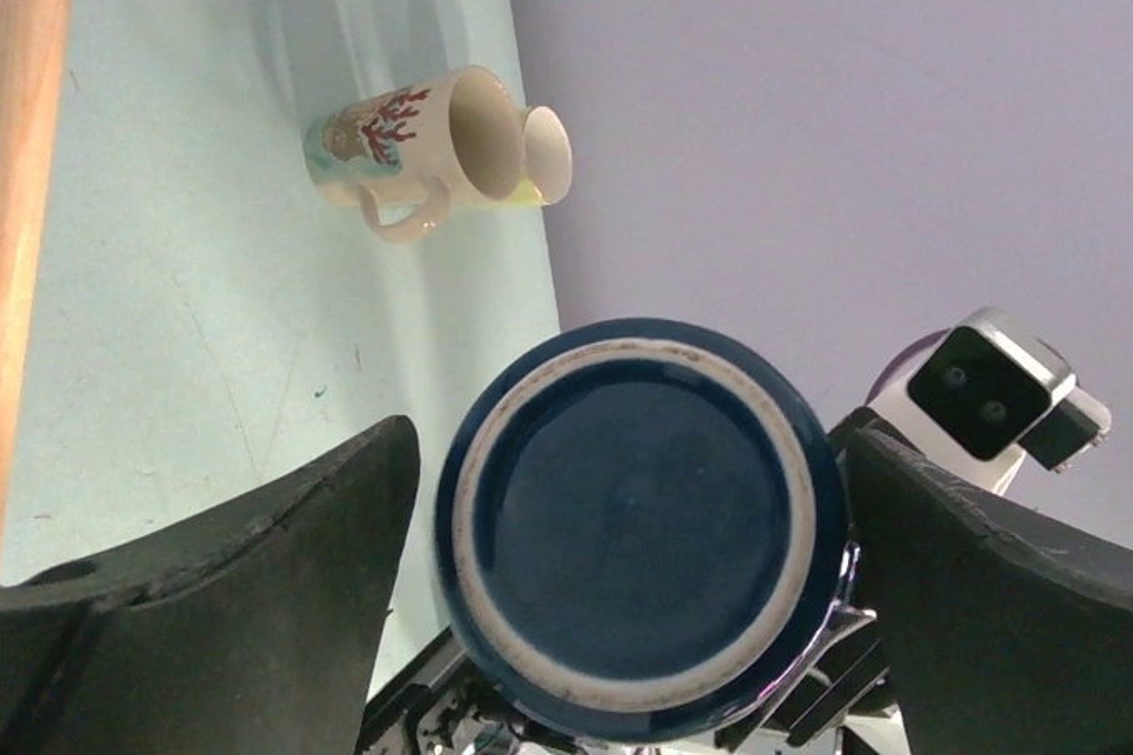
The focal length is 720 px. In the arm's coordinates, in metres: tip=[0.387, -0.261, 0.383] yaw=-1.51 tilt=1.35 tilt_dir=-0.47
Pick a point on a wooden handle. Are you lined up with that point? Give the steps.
Wooden handle: pixel (14, 89)
Going straight down, the gripper lands at: (636, 443)
Gap right in the image ≈ -0.037 m
Gap up in the image ≈ 0.098 m
Image right, in the arm's axes = (cos(yaw), sin(yaw)) = (cos(-1.51), sin(-1.51)) = (0.061, -0.998)
Image up, in the arm's axes = (-sin(yaw), cos(yaw)) = (0.998, 0.061)
Move = gap right × image right + gap up × image up = -0.037 × (0.061, -0.998) + 0.098 × (0.998, 0.061) = (0.096, 0.043) m
New position = tip + move = (0.387, -0.261) + (0.096, 0.043) = (0.483, -0.218) m
Length of the move = √(0.096² + 0.043²) = 0.105 m
Lined up (within 0.02 m)? 0.105 ≥ 0.02, so no
